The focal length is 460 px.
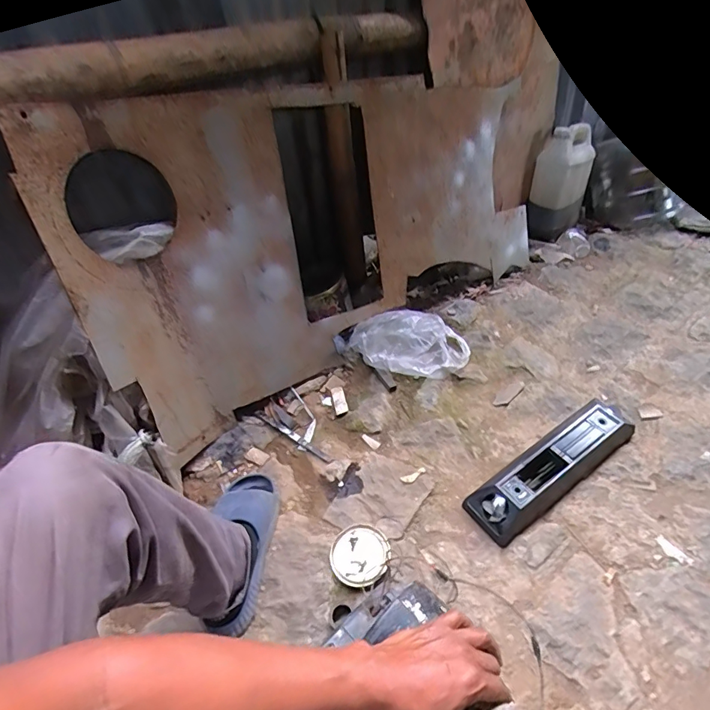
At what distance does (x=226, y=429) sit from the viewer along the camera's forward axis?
1.009 metres

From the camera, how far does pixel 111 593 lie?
0.400m

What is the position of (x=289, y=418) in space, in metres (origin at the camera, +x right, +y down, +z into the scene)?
(-0.151, 0.146, 1.059)

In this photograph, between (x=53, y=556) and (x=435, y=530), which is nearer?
(x=53, y=556)

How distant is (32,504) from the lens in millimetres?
357

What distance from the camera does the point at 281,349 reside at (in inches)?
40.80

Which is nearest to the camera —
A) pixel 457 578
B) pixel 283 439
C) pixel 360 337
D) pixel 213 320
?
pixel 457 578

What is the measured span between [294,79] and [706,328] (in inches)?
44.39

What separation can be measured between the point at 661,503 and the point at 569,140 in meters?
1.010

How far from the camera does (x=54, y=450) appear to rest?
1.313ft

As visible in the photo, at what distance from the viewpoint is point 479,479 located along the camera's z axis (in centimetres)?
92.3

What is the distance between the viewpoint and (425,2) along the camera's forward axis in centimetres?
98.2

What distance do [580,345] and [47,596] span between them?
113.8 centimetres

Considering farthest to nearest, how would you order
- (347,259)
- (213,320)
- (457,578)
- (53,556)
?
1. (347,259)
2. (213,320)
3. (457,578)
4. (53,556)

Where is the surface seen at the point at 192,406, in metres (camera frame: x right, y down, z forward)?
(-0.326, 0.104, 0.917)

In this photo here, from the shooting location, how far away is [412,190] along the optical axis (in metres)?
1.108

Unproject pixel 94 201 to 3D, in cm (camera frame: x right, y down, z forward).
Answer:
(-42.4, -24.9, 74.4)

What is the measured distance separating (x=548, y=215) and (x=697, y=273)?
0.439 meters

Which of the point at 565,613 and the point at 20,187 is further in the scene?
the point at 565,613

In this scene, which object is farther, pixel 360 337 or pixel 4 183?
pixel 360 337

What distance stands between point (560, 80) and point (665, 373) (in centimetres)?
88.4

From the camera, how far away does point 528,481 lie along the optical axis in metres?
0.871

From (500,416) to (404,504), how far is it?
0.305m
